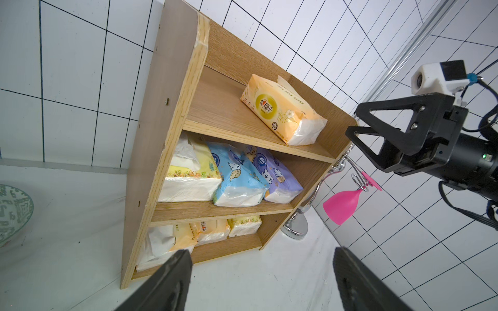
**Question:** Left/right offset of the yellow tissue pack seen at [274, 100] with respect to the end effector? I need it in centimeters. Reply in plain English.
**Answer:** To line the gripper up with the yellow tissue pack seen at [274, 100], it needs to move 2.6 centimeters to the right.

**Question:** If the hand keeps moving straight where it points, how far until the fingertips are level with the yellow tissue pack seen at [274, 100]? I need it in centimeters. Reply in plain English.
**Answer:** The axial distance from the jaws to the yellow tissue pack seen at [274, 100] is 21.4 centimeters.

